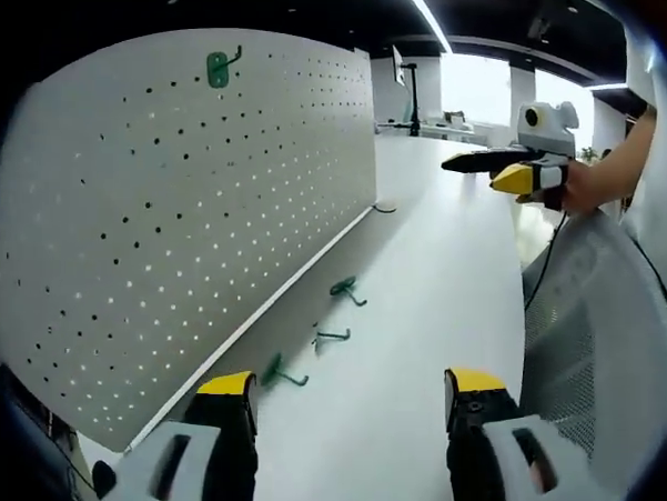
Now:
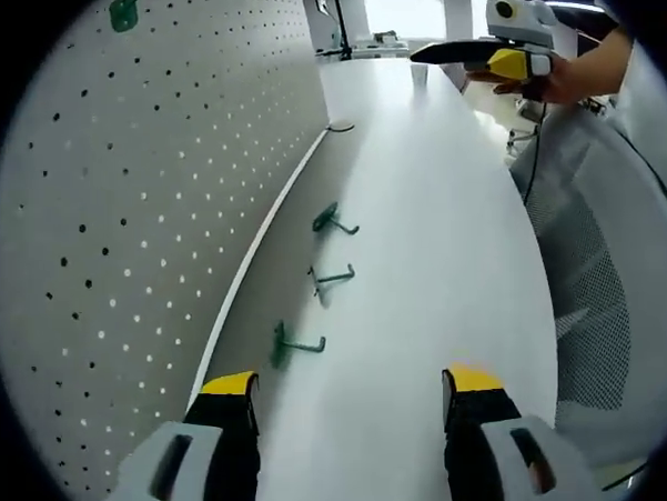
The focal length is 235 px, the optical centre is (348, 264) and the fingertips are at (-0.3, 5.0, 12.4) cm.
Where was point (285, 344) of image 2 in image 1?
[277, 372]
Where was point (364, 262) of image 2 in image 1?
[364, 329]
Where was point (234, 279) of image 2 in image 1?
[243, 323]
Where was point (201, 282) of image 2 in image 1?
[215, 316]
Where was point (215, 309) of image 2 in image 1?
[220, 340]
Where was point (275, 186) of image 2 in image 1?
[308, 251]
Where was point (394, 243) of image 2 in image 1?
[392, 321]
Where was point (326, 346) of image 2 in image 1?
[308, 383]
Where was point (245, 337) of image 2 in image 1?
[247, 358]
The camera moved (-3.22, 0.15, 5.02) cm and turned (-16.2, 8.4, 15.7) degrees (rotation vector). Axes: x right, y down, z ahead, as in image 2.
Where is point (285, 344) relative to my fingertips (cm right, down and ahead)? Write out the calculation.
Match in image 1: (277, 372)
Lens distortion: too large to triangulate
Depth by eye ≈ 20.1 cm
Right of the camera ≈ -5.7 cm
Down from the camera ≈ 7.3 cm
Offset = (right, down, depth) - fingertips = (-5.7, 7.3, 20.1) - (-0.3, 5.0, 12.4) = (-5.4, 2.3, 7.7) cm
Would closing now pinch that exact spot? no
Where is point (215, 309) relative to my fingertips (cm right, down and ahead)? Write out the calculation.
Match in image 1: (220, 340)
Lens distortion: too large to triangulate
Depth by eye ≈ 21.8 cm
Right of the camera ≈ -14.1 cm
Down from the camera ≈ 4.7 cm
Offset = (right, down, depth) - fingertips = (-14.1, 4.7, 21.8) - (-0.3, 5.0, 12.4) = (-13.8, -0.3, 9.4) cm
Would closing now pinch that exact spot? no
